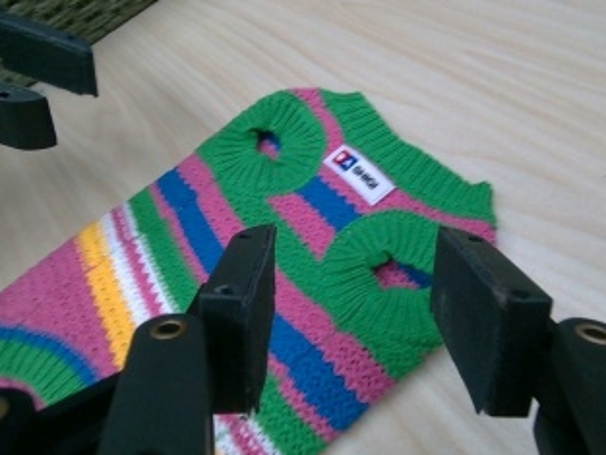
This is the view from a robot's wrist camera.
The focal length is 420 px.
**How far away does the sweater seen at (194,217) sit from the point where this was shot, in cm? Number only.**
21

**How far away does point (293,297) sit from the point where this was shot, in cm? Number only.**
18

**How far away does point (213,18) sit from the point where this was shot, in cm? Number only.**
32

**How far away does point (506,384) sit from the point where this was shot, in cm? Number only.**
7

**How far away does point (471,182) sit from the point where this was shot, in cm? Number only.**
19

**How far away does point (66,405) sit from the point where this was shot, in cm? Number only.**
6

